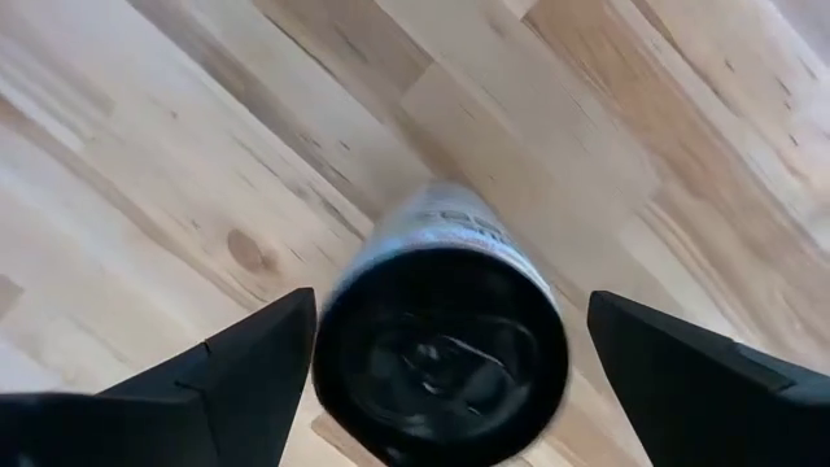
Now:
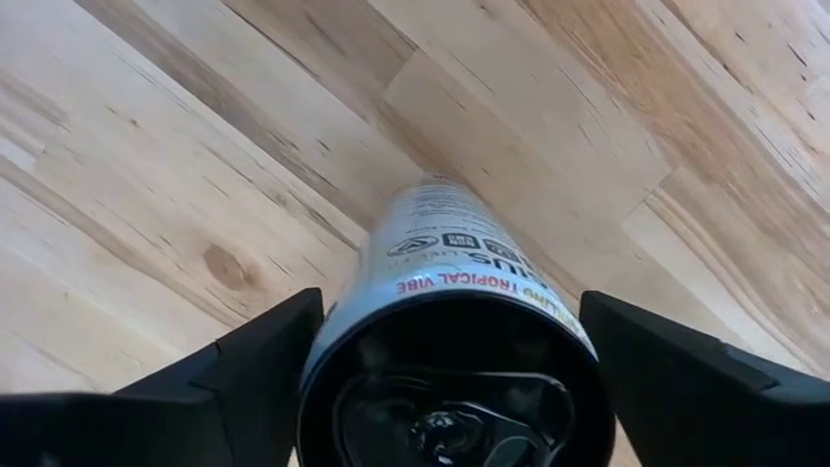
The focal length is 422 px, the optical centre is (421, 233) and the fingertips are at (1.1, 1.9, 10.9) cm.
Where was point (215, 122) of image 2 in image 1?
[247, 119]
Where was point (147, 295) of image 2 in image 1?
[173, 274]
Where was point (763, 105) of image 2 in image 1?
[750, 130]
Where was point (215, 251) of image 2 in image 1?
[238, 236]
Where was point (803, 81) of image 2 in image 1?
[787, 109]
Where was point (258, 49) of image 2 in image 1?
[289, 55]
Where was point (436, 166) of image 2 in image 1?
[445, 170]
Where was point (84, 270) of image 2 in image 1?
[120, 248]
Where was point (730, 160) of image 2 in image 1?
[718, 178]
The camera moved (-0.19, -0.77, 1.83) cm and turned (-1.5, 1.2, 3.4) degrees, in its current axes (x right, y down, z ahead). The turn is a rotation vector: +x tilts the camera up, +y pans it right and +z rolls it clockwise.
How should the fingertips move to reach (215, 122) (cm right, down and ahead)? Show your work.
In image 1: (247, 119)
Lens distortion: small
Without the rotation = (247, 119) rotated by (1.5, -1.2, -3.4) degrees = (228, 117)
Disparity in x = 228 − 215 = 13 px
Pixels from centre = 228 − 421 = -193 px
Depth = (focal length × move right − pixels from centre × move ahead) / disparity = (422 × (-0.19) − (-193) × 1.83) / 13 = (-80.18 − (-353.19)) / 13 = 273.01 / 13 = 21.0 cm
Right of the camera ≈ -10.4 cm
Down from the camera ≈ -5.6 cm
From the fingertips = (right, down, depth) − fingertips = (-10.4, -5.6, 21.0) − (1.1, 1.9, 10.9) = (-11.5, -7.5, 10.1) cm
Would the fingertips close on that exact spot? no
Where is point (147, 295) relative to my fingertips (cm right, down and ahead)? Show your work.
In image 1: (173, 274)
Lens distortion: small
Without the rotation = (173, 274) rotated by (1.5, -1.2, -3.4) degrees = (164, 278)
Disparity in x = 164 − 147 = 17 px
Pixels from centre = 164 − 421 = -257 px
Depth = (focal length × move right − pixels from centre × move ahead) / disparity = (422 × (-0.19) − (-257) × 1.83) / 17 = (-80.18 − (-470.31)) / 17 = 390.13 / 17 = 22.9 cm
Right of the camera ≈ -15.1 cm
Down from the camera ≈ 3.4 cm
From the fingertips = (right, down, depth) − fingertips = (-15.1, 3.4, 22.9) − (1.1, 1.9, 10.9) = (-16.2, 1.5, 12.0) cm
Would the fingertips close on that exact spot? no
